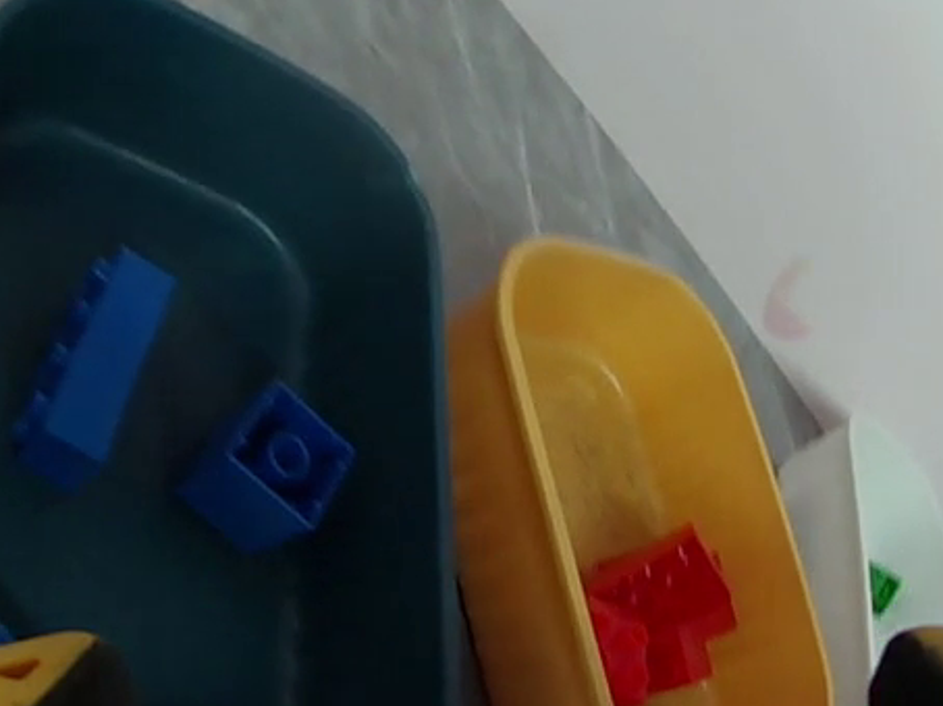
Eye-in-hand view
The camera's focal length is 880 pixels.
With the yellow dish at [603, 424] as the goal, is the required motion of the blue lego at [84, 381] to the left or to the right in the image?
Right
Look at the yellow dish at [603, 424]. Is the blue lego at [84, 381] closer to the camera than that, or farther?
Closer
